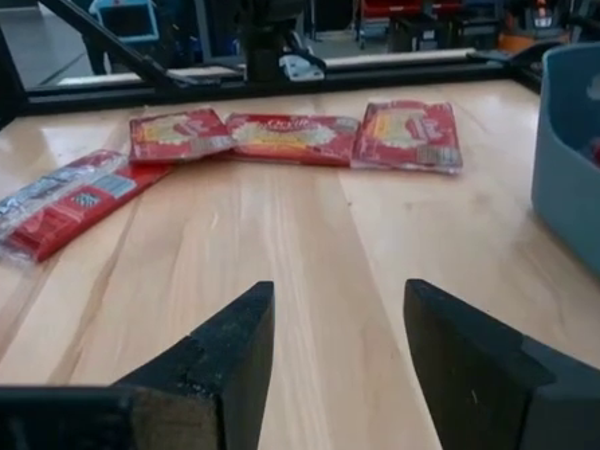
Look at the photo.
<question>Would you say the spot at 168,0 sits under 4 m away from the camera?</question>
<answer>Yes.</answer>
<question>Would you say the spot at 124,218 sits under 0.19 m away from the camera?</question>
<answer>No.</answer>
<question>Would you say the spot at 542,32 sits under 6 m away from the camera?</question>
<answer>Yes.</answer>
<question>Would you say the spot at 3,366 sits under 0.19 m away from the camera?</question>
<answer>No.</answer>
<question>Would you say the spot at 475,31 sits under 1 m away from the camera?</question>
<answer>No.</answer>
<question>Would you say the spot at 43,77 sits under 1 m away from the camera?</question>
<answer>No.</answer>
<question>Tell me how far into the scene the spot at 191,47 sits, measured from the camera.</question>
<answer>2.53 m.</answer>
